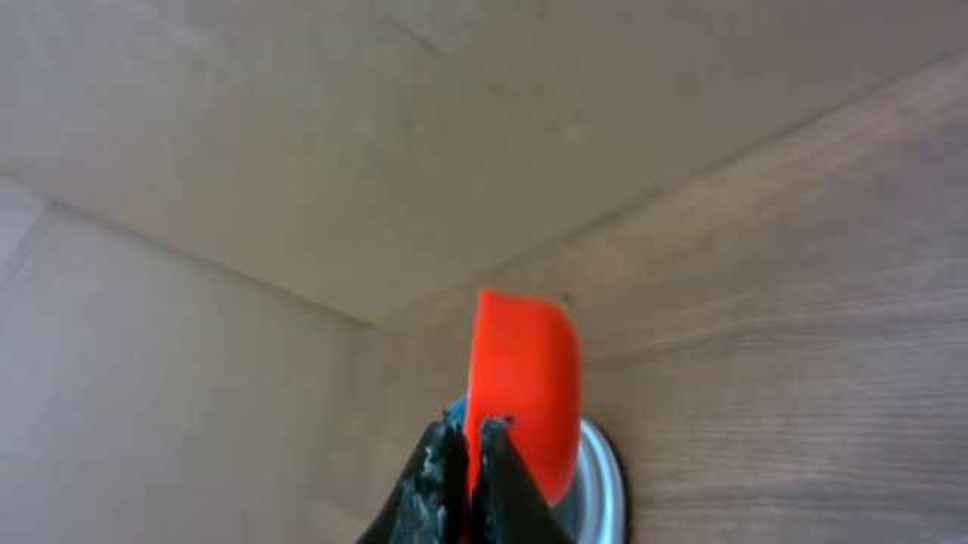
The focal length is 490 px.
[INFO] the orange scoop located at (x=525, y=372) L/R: right
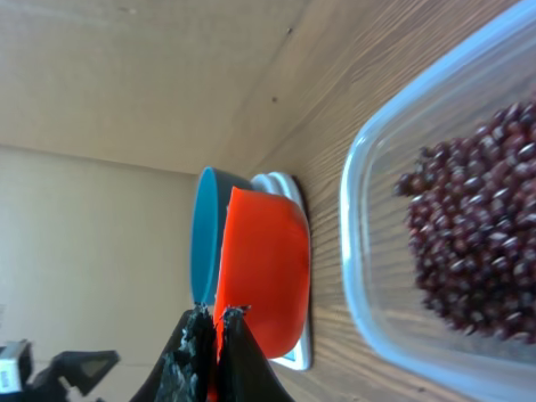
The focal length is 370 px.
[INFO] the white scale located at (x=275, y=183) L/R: right
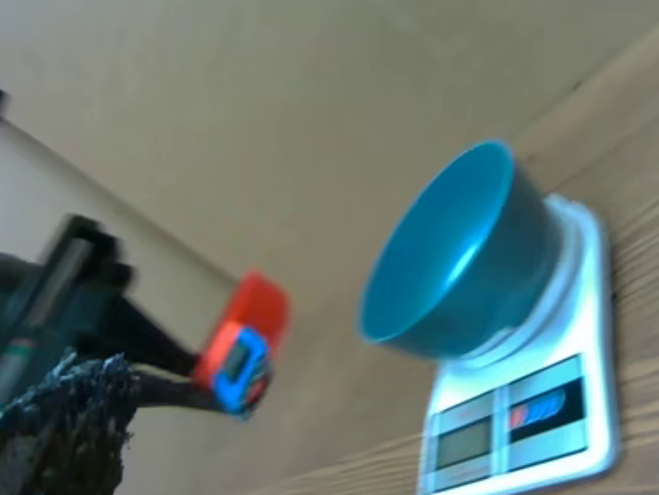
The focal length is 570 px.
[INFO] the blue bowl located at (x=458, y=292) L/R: right
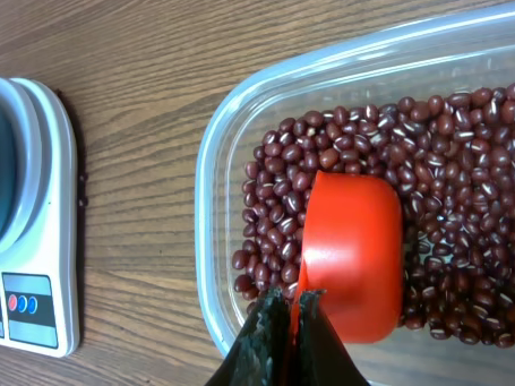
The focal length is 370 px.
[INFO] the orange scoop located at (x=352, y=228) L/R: right
